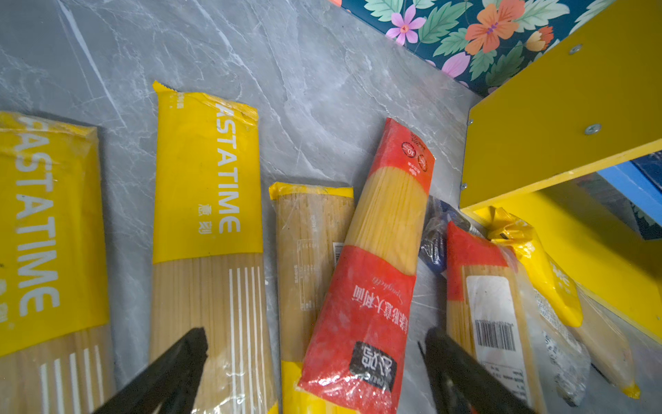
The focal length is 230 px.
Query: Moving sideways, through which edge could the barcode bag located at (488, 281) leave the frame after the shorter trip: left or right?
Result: Right
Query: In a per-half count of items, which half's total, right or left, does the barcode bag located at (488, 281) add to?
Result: Right
